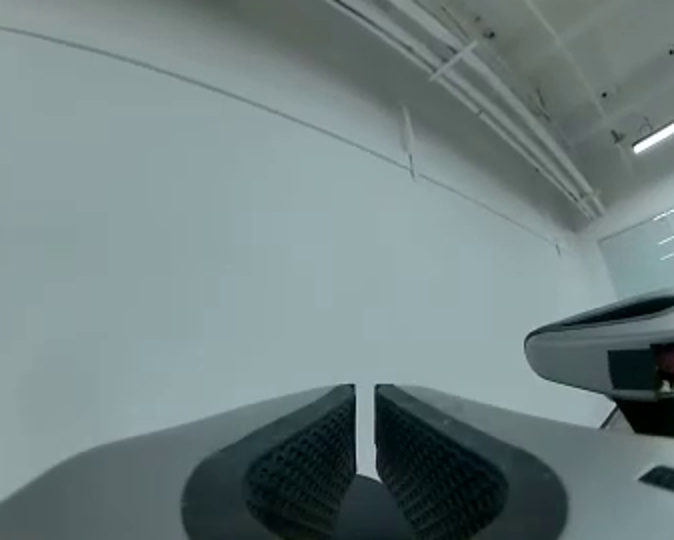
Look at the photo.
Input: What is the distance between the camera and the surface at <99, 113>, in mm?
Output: The camera sees the surface at <99, 113> at a depth of 799 mm.
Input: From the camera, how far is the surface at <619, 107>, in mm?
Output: The camera sees the surface at <619, 107> at a depth of 2323 mm.
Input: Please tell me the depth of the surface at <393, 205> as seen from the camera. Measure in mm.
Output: The distance between the lens and the surface at <393, 205> is 1444 mm.
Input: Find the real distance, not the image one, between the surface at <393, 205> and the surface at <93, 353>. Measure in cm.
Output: The surface at <393, 205> and the surface at <93, 353> sit about 130.8 cm from each other.
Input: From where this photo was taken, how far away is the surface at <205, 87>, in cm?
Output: The surface at <205, 87> lies at roughly 104.3 cm from the camera.
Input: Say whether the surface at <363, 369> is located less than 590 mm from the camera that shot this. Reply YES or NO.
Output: NO
